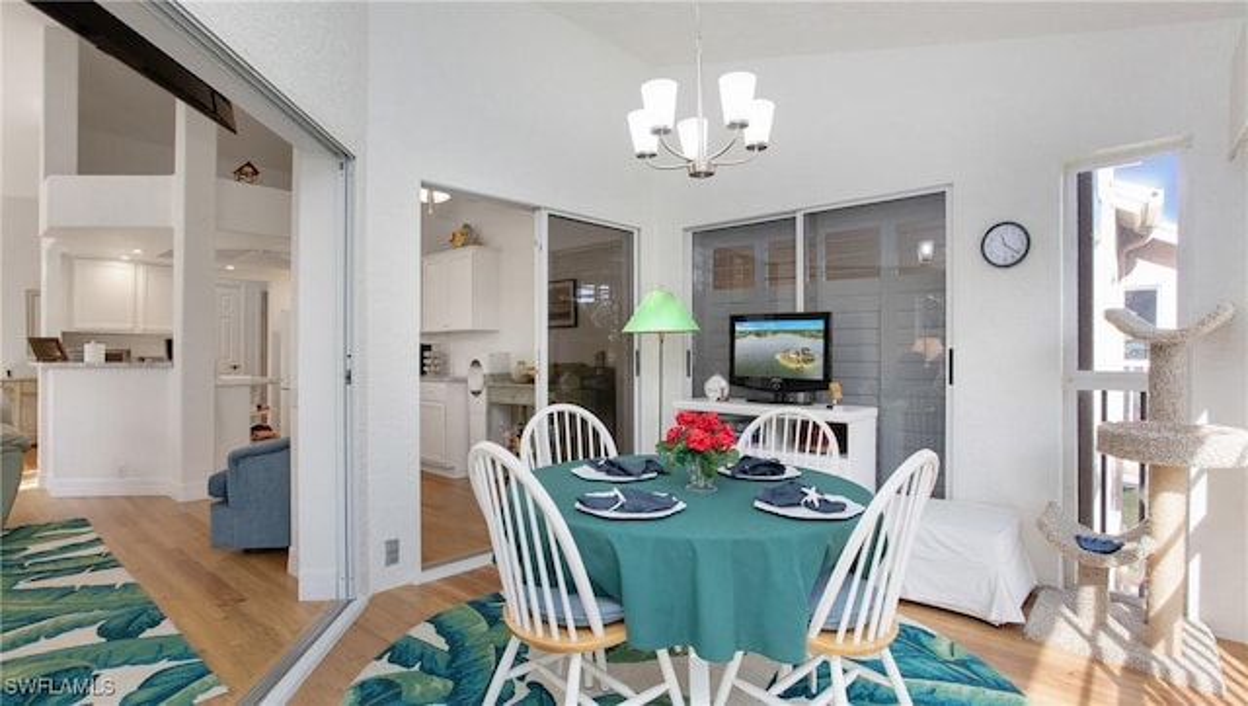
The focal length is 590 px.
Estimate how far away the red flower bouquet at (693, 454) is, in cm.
199.8
